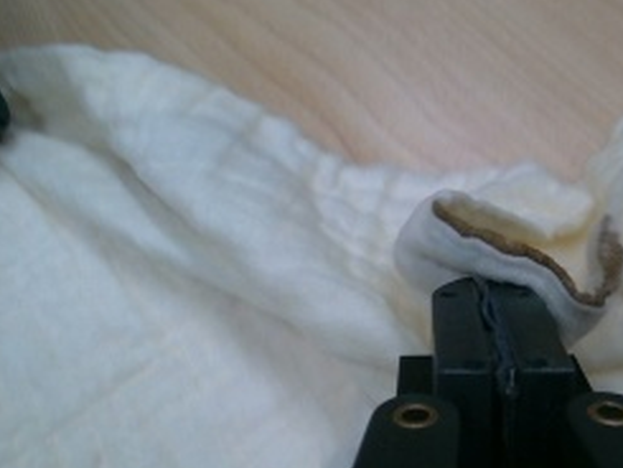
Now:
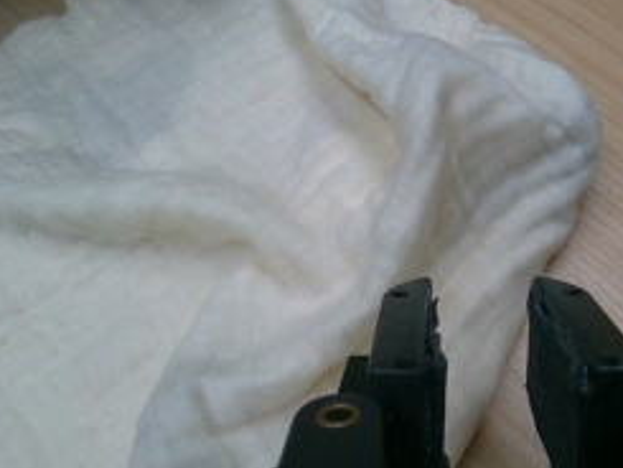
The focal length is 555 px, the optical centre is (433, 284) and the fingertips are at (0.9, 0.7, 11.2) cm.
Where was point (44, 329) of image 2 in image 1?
[184, 356]
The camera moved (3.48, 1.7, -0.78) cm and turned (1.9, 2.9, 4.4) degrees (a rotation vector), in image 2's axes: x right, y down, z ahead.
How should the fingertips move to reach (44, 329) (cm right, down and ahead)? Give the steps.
Same point in image 1: (184, 356)
Lens distortion: small
With the camera's turn undone = (184, 356) rotated by (-1.9, -2.9, -4.4) degrees = (155, 397)
Shift in x = 155 - 44 = 111 px
Pixels from centre = 155 - 433 = -278 px
Depth = (focal length · move right - pixels from centre · move ahead) / shift = (555 · 3.48 - (-278) · (-0.78)) / 111 = (1931.4 - 216.84) / 111 = 1714.56 / 111 = 15.4 cm
Right of the camera = (x - centre x) · depth / focal length = (44 - 433) · 15.4 / 555 = -10.8 cm
Down from the camera = (y - centre y) · depth / focal length = (329 - 284) · 15.4 / 555 = 1.2 cm
From the fingertips = (right, down, depth) - fingertips = (-10.8, 1.2, 15.4) - (0.9, 0.7, 11.2) = (-11.7, 0.5, 4.2) cm
Between the fingers? no
